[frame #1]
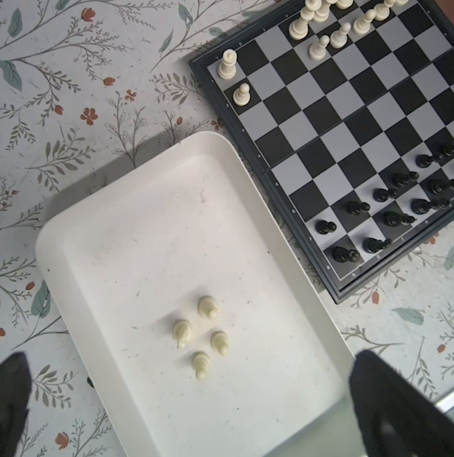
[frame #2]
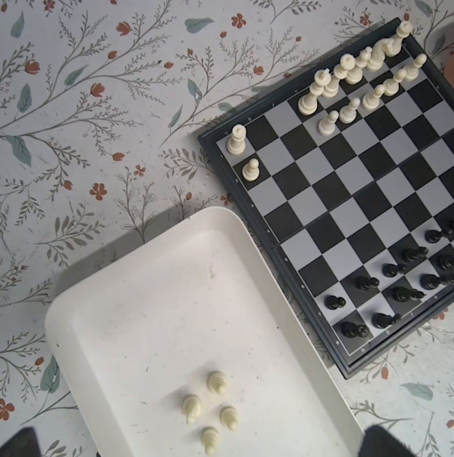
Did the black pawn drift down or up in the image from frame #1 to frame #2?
down
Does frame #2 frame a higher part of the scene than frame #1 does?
yes
